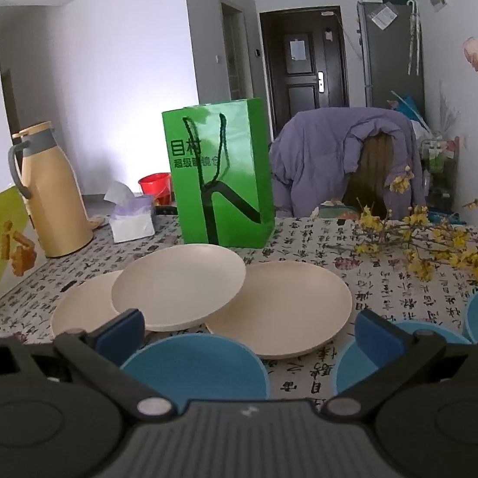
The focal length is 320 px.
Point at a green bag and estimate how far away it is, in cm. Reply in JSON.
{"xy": [217, 145], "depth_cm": 55.8}
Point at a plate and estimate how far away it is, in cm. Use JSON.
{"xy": [178, 286], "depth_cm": 49.5}
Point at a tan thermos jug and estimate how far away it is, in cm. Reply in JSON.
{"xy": [48, 186], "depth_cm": 62.5}
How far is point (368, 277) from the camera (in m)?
0.50
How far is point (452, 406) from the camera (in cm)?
4.8
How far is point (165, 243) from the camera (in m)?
0.69
